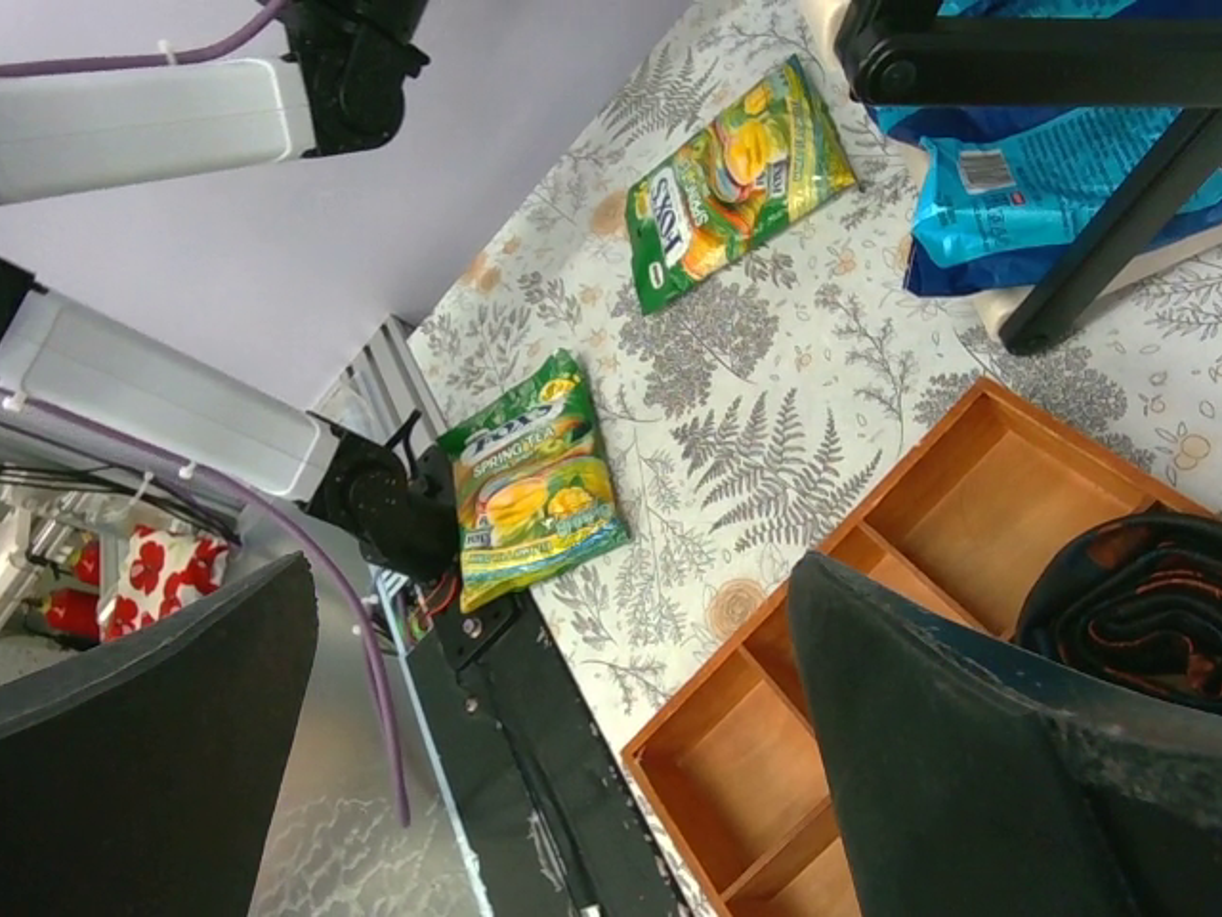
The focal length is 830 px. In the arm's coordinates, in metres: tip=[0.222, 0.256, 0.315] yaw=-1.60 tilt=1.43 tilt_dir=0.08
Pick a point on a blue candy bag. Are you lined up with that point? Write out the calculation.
Blue candy bag: pixel (1028, 163)
Going straight down, the gripper lands at: (1018, 778)
Gap right in the image ≈ 0.088 m
Gap up in the image ≈ 0.259 m
Image right, in the arm's axes = (cos(yaw), sin(yaw)) = (cos(-1.60), sin(-1.60)) = (-0.029, -1.000)
Image up, in the arm's axes = (-sin(yaw), cos(yaw)) = (1.000, -0.029)
Move = gap right × image right + gap up × image up = 0.088 × (-0.029, -1.000) + 0.259 × (1.000, -0.029) = (0.256, -0.096) m
Target = tip + move = (0.222, 0.256) + (0.256, -0.096) = (0.478, 0.160) m
Length of the move = √(0.256² + (-0.096)²) = 0.273 m
Lined up (within 0.02 m)? 0.273 ≥ 0.02, so no
